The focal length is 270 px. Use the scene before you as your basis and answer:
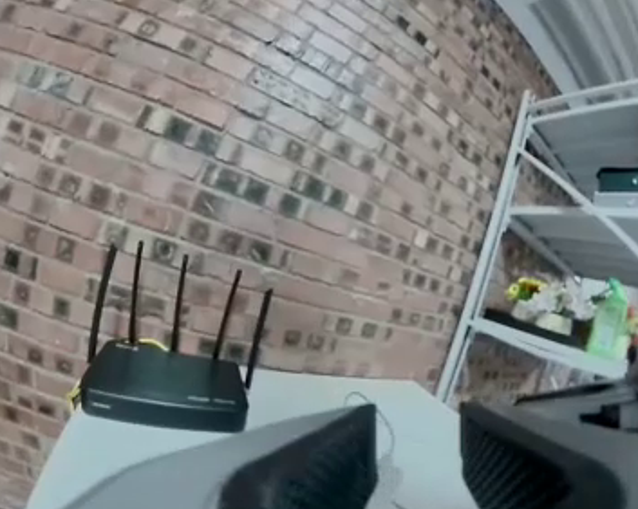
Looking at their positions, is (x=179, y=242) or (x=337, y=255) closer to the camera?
(x=179, y=242)

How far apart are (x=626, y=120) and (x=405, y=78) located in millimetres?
757

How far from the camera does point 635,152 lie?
538 millimetres

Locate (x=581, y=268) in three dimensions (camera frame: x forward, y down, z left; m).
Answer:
(0.948, 0.049, -1.289)

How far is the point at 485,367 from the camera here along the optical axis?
2.962ft

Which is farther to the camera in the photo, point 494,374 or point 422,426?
point 494,374

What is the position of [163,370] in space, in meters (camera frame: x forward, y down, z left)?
(0.424, 0.182, 0.263)

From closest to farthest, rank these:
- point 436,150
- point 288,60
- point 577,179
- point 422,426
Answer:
1. point 422,426
2. point 288,60
3. point 436,150
4. point 577,179

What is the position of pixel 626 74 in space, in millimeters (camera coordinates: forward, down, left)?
(686, -1029, -1479)

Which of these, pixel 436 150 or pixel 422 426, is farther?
pixel 436 150

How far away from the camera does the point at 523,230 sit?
84.4 centimetres

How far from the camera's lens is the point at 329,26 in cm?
61.3

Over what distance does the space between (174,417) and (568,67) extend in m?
2.14

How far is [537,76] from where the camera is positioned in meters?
0.88

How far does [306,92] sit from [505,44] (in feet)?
3.05

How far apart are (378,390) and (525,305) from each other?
53.9cm

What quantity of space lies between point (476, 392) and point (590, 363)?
0.60m

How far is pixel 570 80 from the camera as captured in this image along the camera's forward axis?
3.176ft

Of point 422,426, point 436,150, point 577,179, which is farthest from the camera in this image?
point 577,179

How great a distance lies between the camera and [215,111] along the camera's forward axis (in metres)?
0.57

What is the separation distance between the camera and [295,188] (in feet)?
2.09

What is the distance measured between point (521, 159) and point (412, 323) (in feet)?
2.40

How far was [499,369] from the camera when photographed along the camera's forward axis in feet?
3.09
